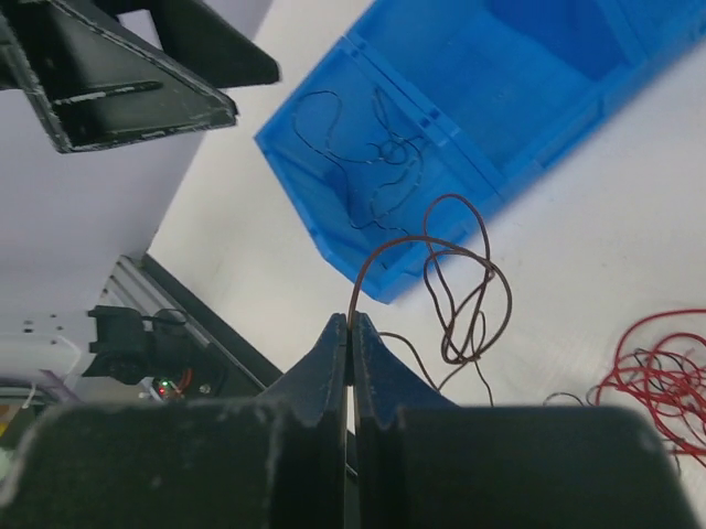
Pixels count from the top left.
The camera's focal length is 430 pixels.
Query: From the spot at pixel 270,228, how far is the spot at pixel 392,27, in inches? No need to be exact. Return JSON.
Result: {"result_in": 12}
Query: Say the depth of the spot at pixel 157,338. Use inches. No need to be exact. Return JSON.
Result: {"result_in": 23}
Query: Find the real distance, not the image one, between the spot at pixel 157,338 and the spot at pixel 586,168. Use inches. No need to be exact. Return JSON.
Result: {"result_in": 22}
